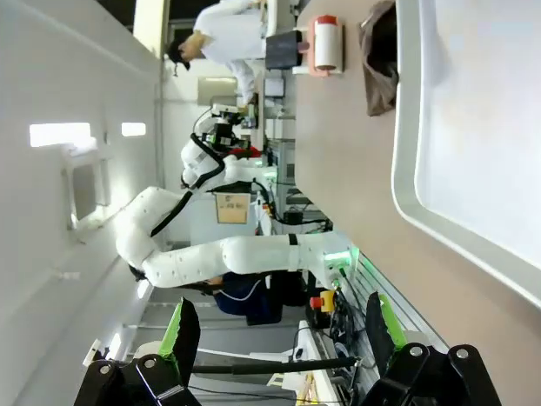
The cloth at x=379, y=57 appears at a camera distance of 0.36 meters.
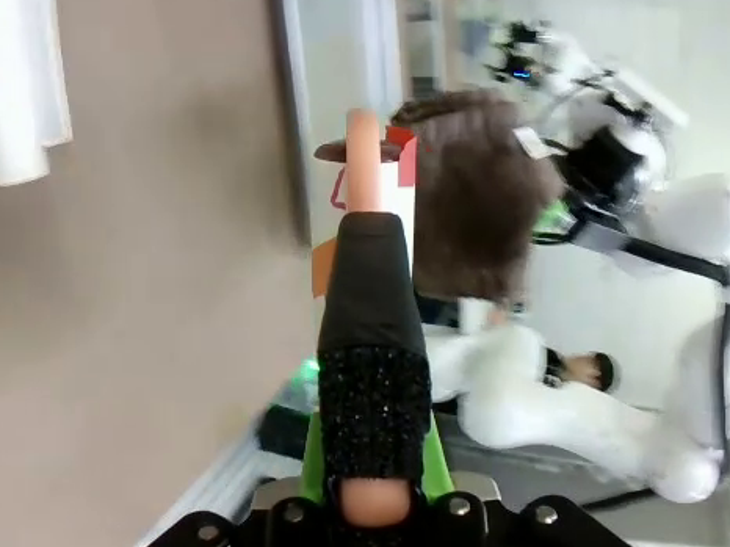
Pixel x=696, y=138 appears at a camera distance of 3.01 meters.
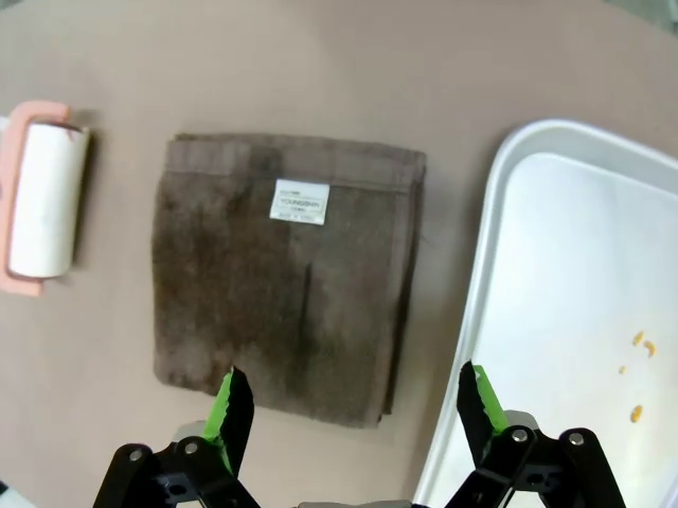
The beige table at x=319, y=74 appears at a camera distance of 0.22 meters.
